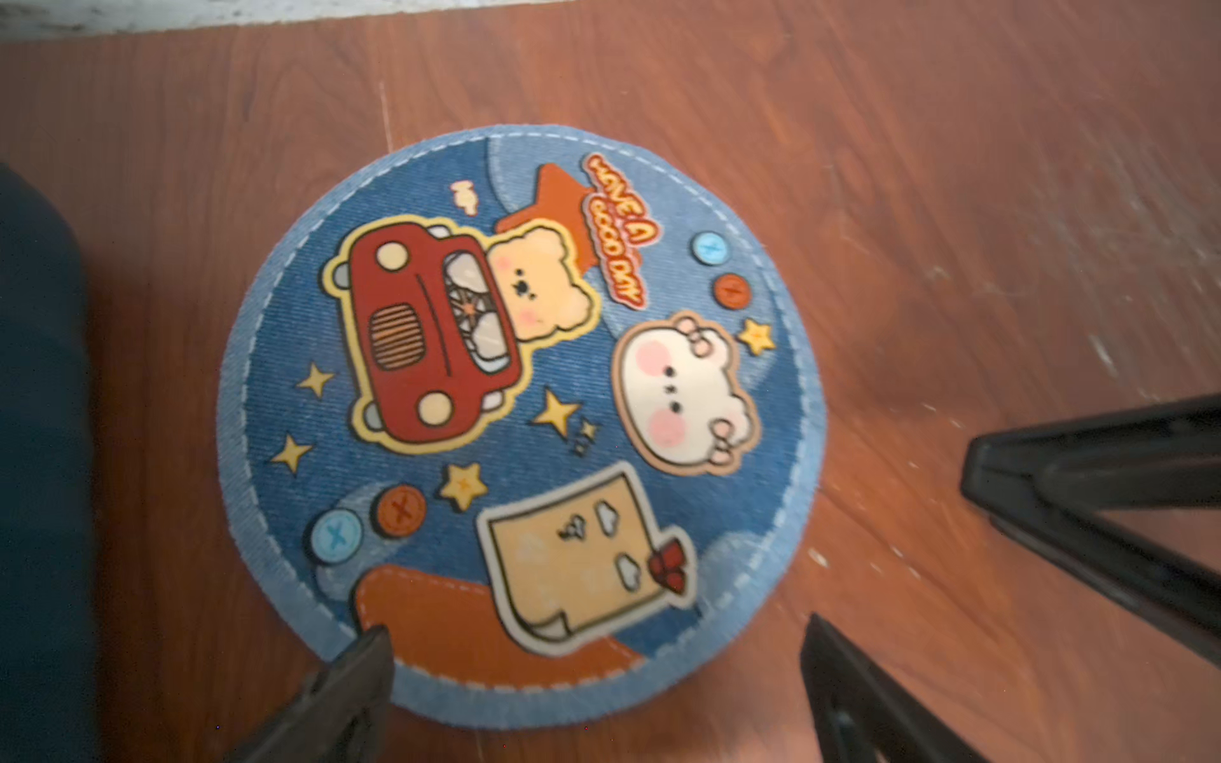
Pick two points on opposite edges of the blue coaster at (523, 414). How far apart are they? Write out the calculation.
Actual span ≈ 18.4 cm
Opposite edges: (272, 252), (763, 601)
Span in pixels = √((763 − 272)² + (601 − 252)²) = 602 px
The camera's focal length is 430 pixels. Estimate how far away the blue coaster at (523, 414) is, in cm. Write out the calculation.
Distance = focal length × actual span ÷ span in pixels = 430 × 18.4 ÷ 602 = 13.1 cm
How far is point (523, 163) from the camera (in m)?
0.160
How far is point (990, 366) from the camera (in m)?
0.156
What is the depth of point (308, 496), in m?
0.118
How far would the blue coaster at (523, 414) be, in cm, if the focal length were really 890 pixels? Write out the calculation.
Distance = focal length × actual span ÷ span in pixels = 890 × 18.4 ÷ 602 = 27.2 cm
